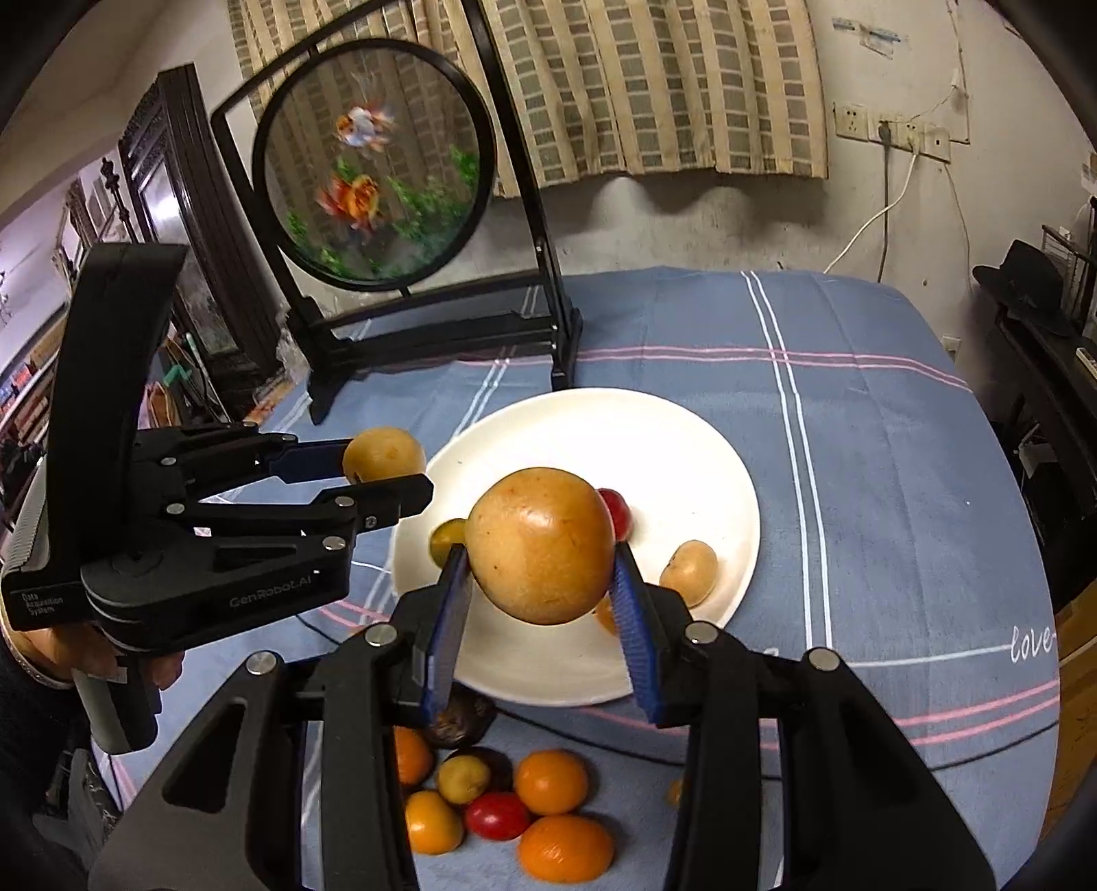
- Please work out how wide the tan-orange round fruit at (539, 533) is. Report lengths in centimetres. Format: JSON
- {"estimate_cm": 3.9}
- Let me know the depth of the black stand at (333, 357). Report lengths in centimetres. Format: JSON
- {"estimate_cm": 53.2}
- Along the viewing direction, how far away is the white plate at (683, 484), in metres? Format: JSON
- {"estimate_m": 0.298}
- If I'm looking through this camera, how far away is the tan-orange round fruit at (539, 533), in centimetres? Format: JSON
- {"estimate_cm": 10.1}
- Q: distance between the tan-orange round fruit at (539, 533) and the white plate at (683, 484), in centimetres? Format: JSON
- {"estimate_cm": 22.3}
